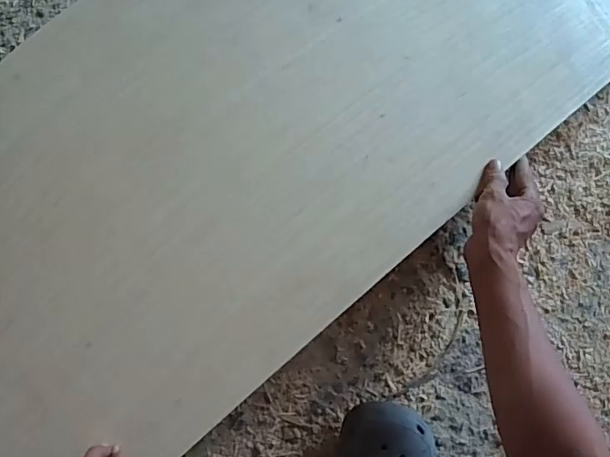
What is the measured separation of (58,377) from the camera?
0.482 metres

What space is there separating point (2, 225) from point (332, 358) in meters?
0.417

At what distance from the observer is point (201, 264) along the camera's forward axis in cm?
51.7

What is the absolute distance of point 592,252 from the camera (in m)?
0.654

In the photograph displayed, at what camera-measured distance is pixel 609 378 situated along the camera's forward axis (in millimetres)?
628

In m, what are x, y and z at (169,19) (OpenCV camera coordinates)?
(-0.160, -0.241, 0.537)

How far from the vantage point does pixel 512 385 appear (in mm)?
417

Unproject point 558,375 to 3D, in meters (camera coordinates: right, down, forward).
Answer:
(0.221, 0.126, 0.396)

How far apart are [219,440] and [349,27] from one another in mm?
516

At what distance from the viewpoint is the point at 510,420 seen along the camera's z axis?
409mm

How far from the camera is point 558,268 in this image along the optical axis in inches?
25.32

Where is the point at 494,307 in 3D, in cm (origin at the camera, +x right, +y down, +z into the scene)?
(18.2, 7.5, 46.6)

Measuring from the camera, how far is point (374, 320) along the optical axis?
611mm

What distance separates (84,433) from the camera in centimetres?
48.0
